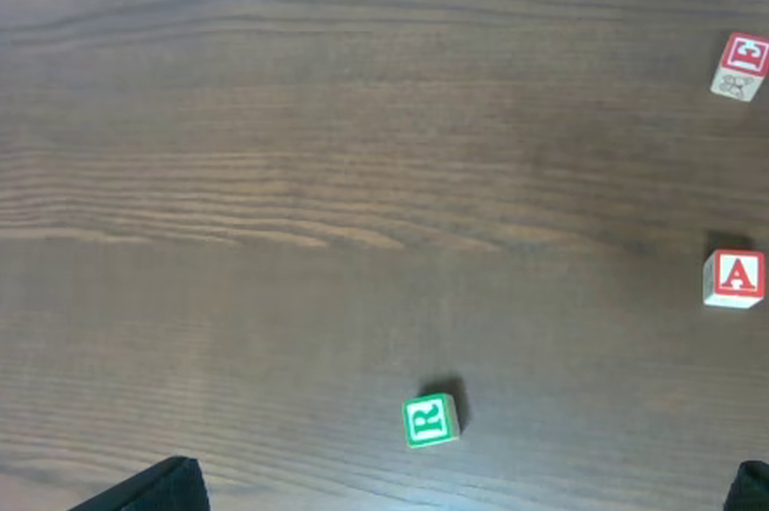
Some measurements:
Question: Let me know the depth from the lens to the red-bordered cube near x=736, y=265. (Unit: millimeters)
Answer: Around 353 millimeters.

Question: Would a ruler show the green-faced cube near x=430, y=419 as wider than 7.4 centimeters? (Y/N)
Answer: N.

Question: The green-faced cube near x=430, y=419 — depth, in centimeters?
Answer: Around 36.3 centimeters.

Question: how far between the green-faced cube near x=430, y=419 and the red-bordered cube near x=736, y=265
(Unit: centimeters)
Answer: Around 21.6 centimeters.

